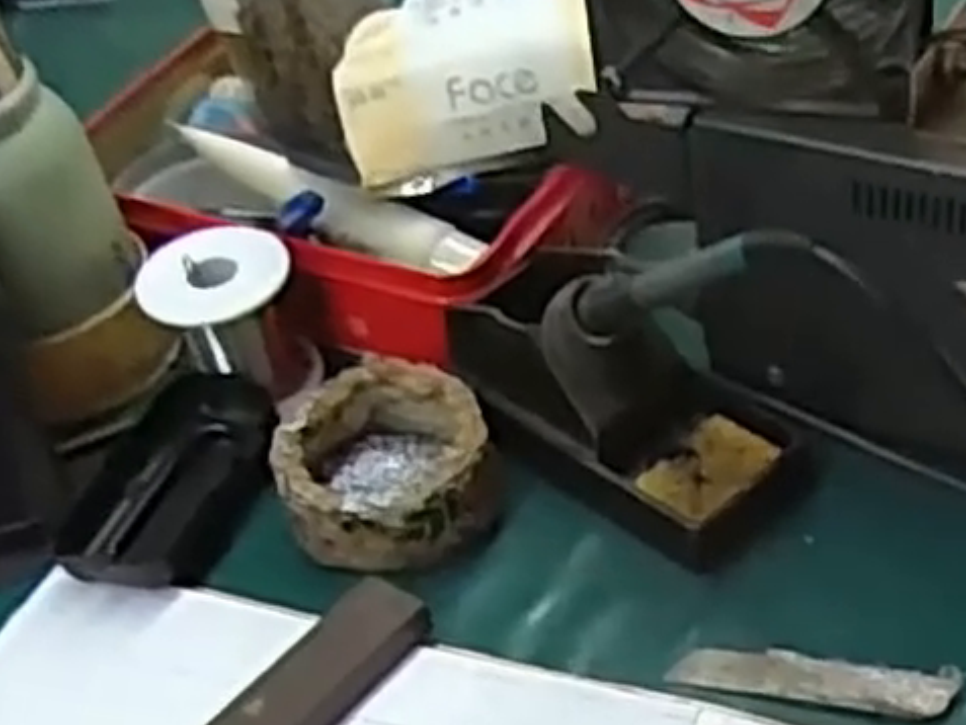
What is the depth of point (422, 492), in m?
0.567
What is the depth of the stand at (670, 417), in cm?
58.1
